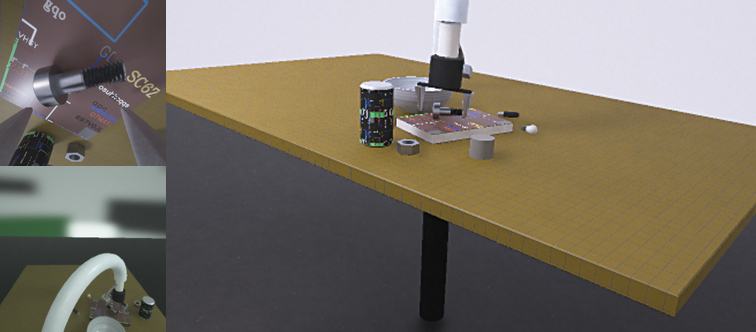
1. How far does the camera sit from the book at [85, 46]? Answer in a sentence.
That's 89 millimeters.
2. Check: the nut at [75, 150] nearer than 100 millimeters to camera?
No
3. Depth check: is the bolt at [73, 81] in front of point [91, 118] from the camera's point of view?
Yes
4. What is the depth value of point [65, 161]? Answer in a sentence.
That's 262 millimeters.
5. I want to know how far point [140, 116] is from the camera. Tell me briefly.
159 millimeters or so.
